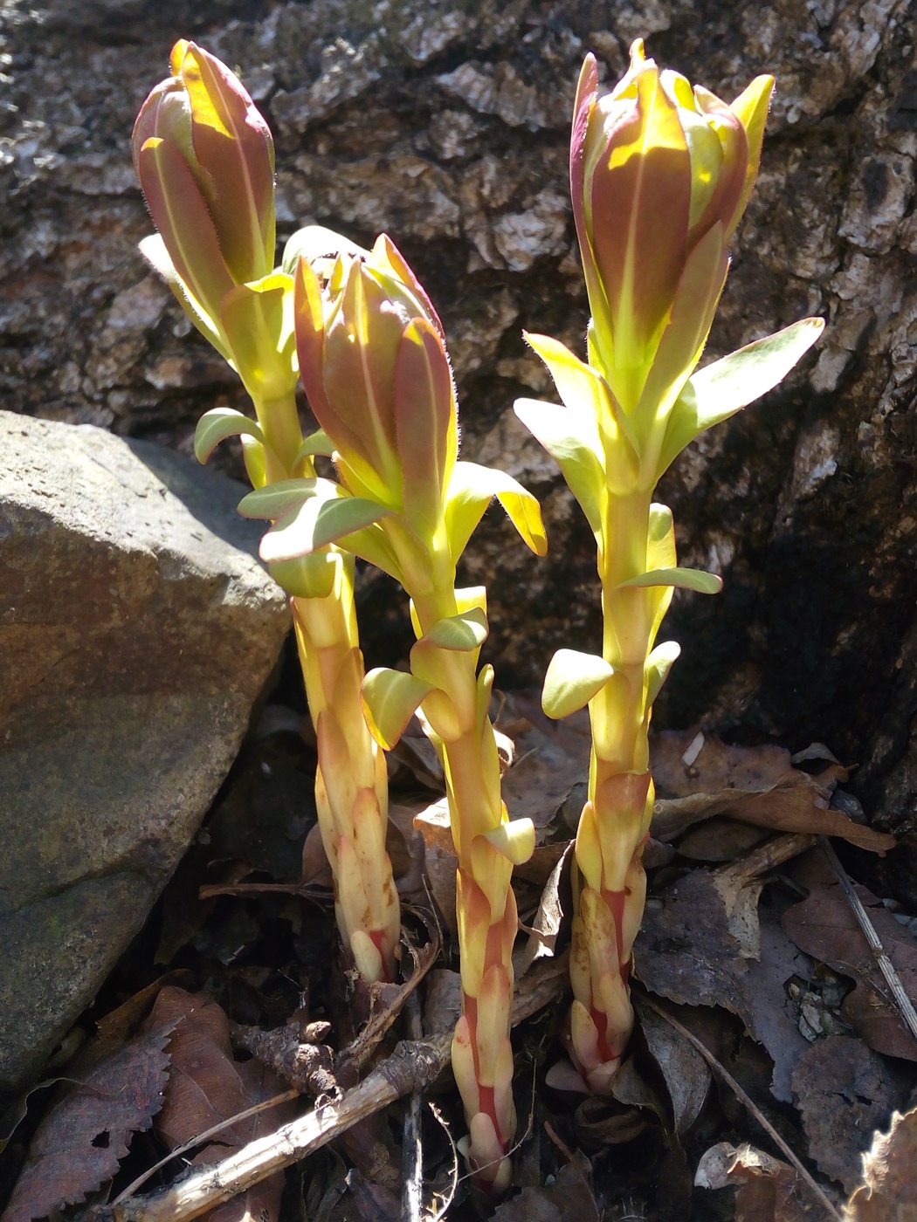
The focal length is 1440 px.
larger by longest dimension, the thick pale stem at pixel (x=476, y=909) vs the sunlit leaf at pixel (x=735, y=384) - the thick pale stem
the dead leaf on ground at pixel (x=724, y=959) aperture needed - 1.6 in
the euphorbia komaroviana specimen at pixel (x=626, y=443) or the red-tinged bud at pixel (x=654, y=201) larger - the euphorbia komaroviana specimen
